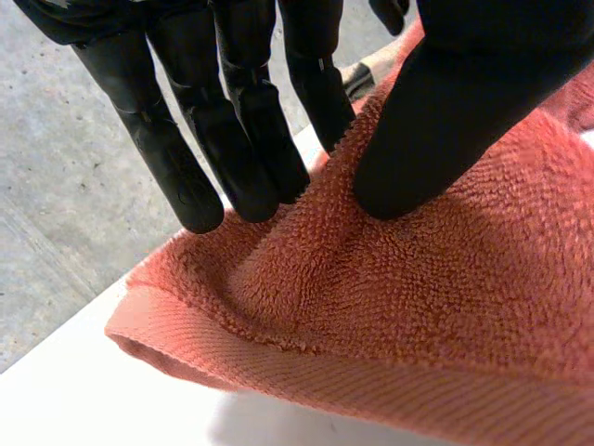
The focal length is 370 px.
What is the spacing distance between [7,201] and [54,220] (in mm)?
62

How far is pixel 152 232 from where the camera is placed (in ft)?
2.089

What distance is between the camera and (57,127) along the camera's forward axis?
56.3cm

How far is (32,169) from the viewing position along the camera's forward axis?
54.1 cm

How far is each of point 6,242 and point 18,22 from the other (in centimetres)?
32.9

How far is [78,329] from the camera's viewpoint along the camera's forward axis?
48.4cm

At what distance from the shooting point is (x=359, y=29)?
974 millimetres

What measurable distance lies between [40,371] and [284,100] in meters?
0.662

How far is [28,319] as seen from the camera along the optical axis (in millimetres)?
526

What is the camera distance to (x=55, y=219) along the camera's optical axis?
21.79 inches

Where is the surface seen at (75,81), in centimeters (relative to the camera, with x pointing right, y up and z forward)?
(-35.8, 23.3, 58.1)

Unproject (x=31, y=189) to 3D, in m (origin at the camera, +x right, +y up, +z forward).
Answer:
(-0.398, 0.055, 0.538)

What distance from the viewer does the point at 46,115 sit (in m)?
0.556

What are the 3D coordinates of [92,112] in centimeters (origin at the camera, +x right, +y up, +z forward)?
(-33.7, 18.6, 59.3)

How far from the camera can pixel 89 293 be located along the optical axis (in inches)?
22.59

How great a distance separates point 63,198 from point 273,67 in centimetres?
50.4

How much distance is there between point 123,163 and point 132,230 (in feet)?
0.381

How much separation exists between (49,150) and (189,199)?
0.566 m
